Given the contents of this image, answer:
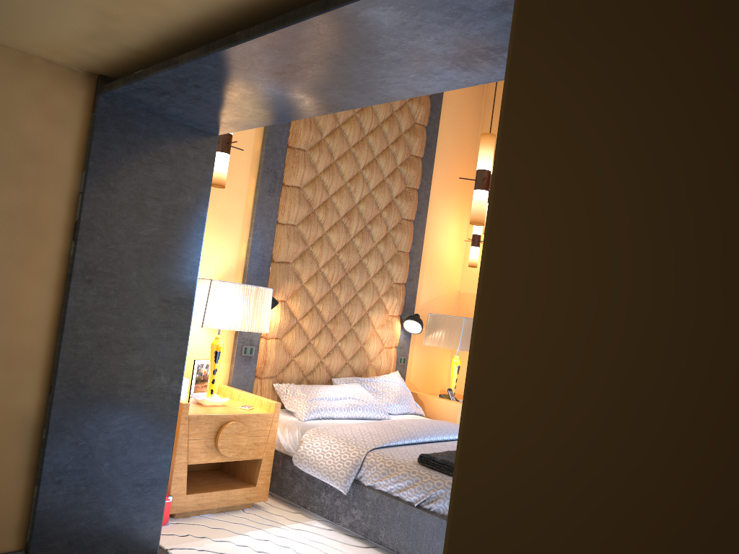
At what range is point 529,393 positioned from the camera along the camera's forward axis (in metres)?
0.49

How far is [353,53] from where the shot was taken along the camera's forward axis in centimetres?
189

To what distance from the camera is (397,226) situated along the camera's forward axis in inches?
226

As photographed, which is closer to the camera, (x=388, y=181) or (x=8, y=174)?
(x=8, y=174)

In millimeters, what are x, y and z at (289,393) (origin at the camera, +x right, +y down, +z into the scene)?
(-603, 772, 4792)

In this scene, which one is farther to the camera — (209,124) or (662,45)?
(209,124)

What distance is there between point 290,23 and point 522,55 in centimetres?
137

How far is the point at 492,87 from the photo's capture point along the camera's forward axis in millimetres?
6556

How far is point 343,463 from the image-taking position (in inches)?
153

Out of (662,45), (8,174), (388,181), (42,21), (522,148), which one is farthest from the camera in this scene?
(388,181)

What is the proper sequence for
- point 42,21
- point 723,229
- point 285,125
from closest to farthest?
point 723,229
point 42,21
point 285,125

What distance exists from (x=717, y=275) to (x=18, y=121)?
273cm

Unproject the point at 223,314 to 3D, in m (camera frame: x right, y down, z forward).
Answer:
(-0.90, 0.15, 3.95)

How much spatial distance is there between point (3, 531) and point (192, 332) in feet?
6.58

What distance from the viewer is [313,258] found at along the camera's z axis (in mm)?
5068

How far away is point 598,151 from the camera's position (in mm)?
472

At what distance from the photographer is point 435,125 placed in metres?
6.03

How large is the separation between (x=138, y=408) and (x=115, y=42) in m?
1.56

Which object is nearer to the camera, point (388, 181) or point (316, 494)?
point (316, 494)

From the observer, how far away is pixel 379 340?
564cm

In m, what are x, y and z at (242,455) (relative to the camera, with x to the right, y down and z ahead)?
(-0.79, 1.03, 3.98)

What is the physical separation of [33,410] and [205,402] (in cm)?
148

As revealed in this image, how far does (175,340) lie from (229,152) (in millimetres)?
1291
